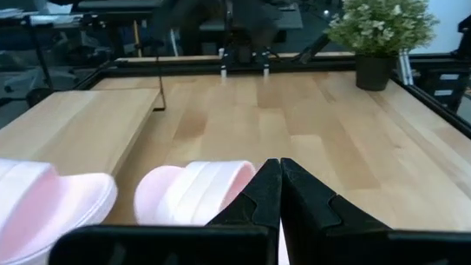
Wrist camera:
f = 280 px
[request] Is the slide itself at <35, 204> positioned less than 150 millimetres from the arm's fingertips?
[A] No [B] Yes
[reply] [A] No
